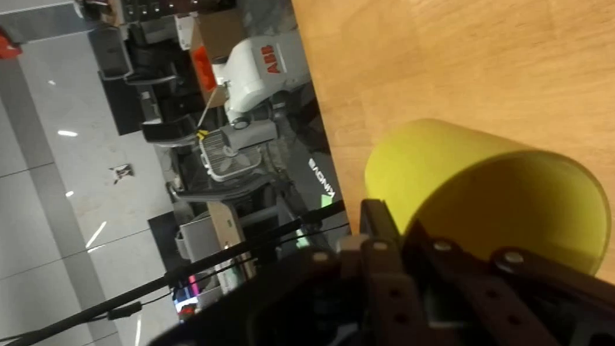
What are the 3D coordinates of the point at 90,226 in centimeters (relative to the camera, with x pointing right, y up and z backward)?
(-260.0, -64.8, -511.2)

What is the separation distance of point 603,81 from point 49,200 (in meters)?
5.660

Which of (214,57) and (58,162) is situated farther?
(58,162)

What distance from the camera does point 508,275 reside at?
11.6 centimetres

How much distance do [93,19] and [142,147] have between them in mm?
2233

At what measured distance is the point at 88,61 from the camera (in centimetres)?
494.3

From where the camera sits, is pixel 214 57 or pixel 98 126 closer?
pixel 214 57

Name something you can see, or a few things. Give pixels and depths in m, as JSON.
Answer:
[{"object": "yellow cup", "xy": [426, 159], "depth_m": 0.157}]

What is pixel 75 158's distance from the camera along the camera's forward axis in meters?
5.011

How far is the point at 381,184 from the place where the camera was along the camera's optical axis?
0.586ft

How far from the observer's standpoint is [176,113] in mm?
5432

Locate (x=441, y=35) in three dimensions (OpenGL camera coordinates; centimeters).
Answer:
(12.4, 12.8, -39.8)

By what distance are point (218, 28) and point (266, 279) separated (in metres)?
3.909

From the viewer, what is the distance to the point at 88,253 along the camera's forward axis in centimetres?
512.7

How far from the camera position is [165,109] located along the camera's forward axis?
538.4 cm

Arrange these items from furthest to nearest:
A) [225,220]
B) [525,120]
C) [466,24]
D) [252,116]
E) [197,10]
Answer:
1. [197,10]
2. [225,220]
3. [252,116]
4. [466,24]
5. [525,120]

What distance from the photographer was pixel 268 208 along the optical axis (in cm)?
254.6

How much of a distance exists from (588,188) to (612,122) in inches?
6.63
